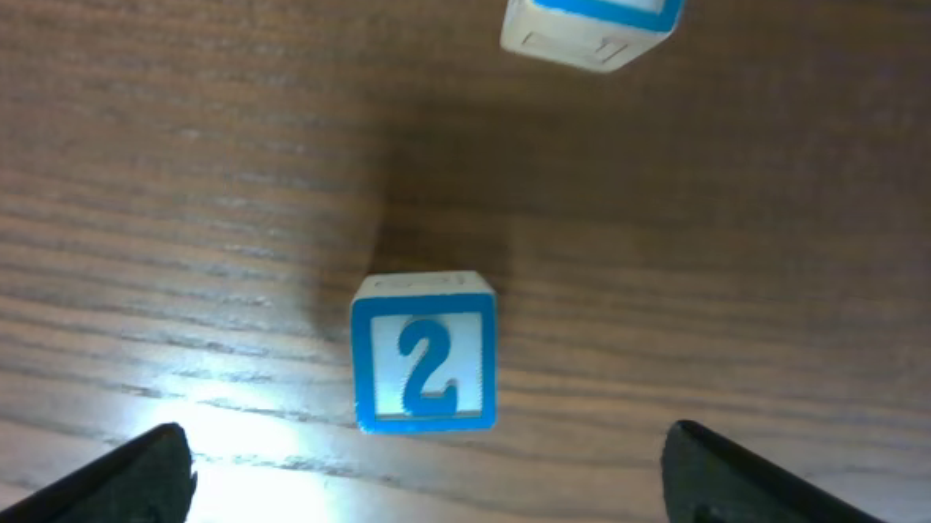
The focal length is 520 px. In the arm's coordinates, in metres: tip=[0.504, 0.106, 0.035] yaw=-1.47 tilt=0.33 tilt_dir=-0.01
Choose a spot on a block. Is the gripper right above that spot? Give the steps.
Block: at (422, 313)
Spot straight below the gripper: (417, 435)
Error right in the picture ≈ 0.001 m
Error up in the picture ≈ 0.026 m
Picture right, in the arm's axes = (cos(yaw), sin(yaw)) = (cos(-1.47), sin(-1.47)) = (0.101, -0.995)
Picture up, in the arm's axes = (-sin(yaw), cos(yaw)) = (0.995, 0.101)
Move = error right × picture right + error up × picture up = 0.001 × (0.101, -0.995) + 0.026 × (0.995, 0.101) = (0.026, 0.002) m
Goal = tip + move = (0.504, 0.106) + (0.026, 0.002) = (0.530, 0.108) m
Length of the move = √(0.026² + 0.002²) = 0.026 m
Lined up (within 0.02 m)? 0.026 ≥ 0.02, so no
